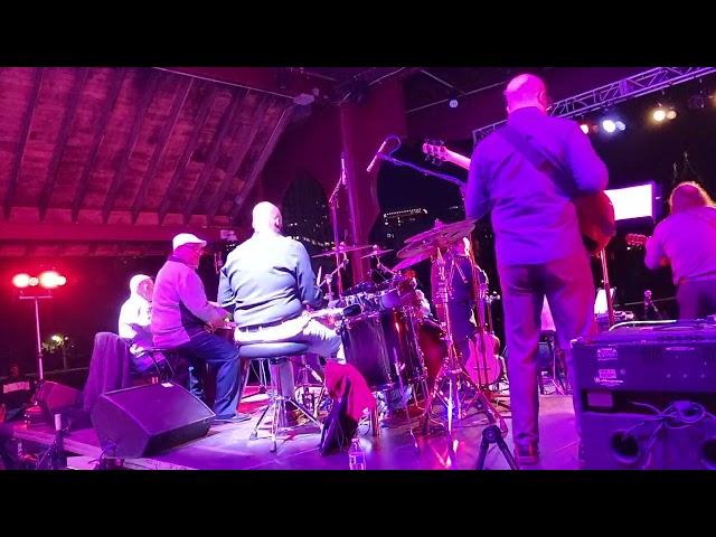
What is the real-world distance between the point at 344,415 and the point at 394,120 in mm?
6637

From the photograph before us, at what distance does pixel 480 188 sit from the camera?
2.76 meters

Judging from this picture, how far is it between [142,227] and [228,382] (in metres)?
5.88

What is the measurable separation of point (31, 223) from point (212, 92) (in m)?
3.40

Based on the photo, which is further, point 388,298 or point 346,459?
point 388,298

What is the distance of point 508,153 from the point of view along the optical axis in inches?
103

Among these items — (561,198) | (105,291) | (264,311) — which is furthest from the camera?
(105,291)

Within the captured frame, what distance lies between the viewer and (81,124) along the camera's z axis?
838 centimetres

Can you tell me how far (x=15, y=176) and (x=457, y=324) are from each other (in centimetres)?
702

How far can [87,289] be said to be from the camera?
11.1m

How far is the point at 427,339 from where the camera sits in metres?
4.63

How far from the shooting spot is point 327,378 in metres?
3.49

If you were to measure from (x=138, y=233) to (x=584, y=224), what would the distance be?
341 inches

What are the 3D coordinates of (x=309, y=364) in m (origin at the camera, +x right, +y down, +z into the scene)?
(-0.43, 0.85, 5.10)

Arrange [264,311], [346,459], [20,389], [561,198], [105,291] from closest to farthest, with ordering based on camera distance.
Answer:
[561,198] < [346,459] < [264,311] < [20,389] < [105,291]

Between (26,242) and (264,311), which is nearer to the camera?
(264,311)

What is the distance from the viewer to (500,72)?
932 cm

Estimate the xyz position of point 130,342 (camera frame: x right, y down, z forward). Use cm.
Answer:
(-238, 78, 598)

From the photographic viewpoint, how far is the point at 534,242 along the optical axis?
100 inches

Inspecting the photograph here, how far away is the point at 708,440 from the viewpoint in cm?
207

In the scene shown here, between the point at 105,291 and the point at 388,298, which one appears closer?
the point at 388,298

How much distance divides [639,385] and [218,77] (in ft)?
24.3

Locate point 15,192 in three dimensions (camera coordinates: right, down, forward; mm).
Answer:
(-5131, -1130, 8562)
